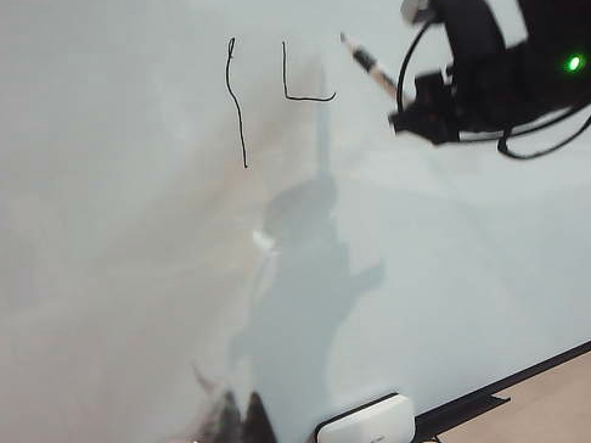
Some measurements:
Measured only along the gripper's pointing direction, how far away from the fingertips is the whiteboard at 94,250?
353 millimeters
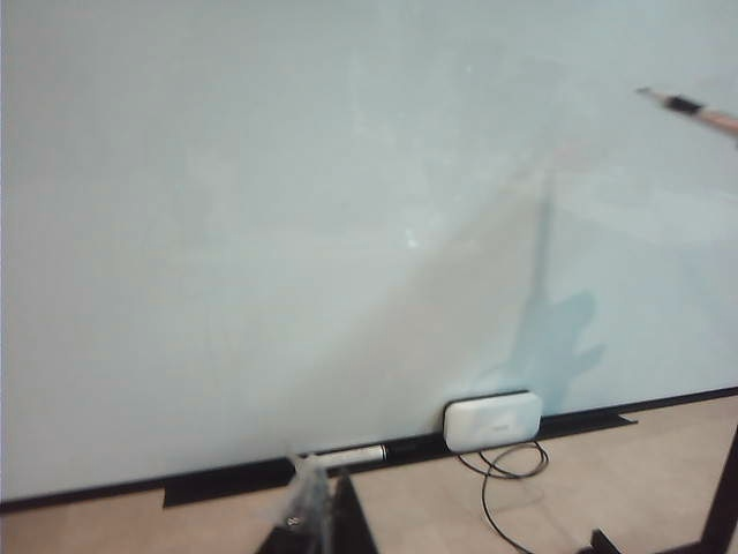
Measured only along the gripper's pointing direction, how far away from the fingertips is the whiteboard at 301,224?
408 millimeters
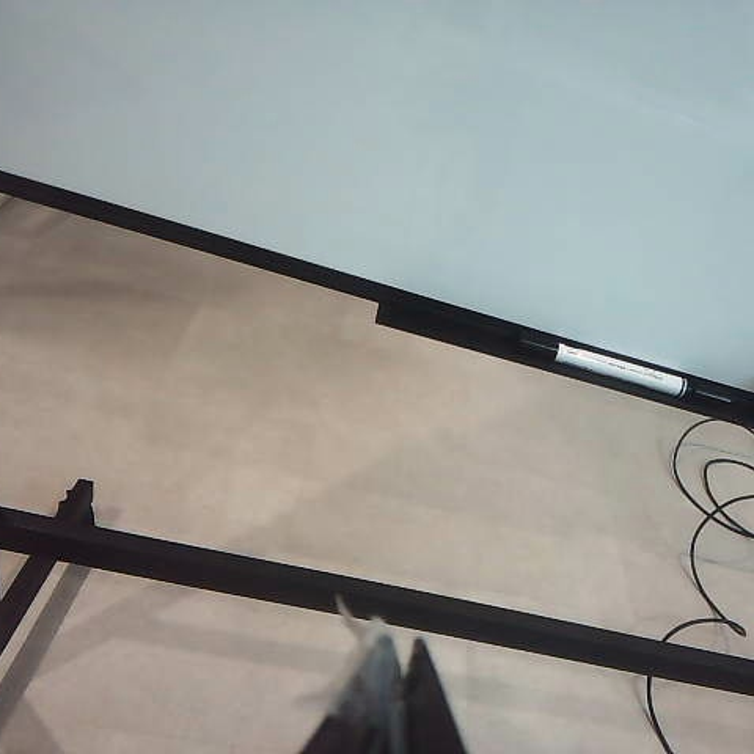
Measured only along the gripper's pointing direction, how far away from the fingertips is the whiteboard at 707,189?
414 millimeters
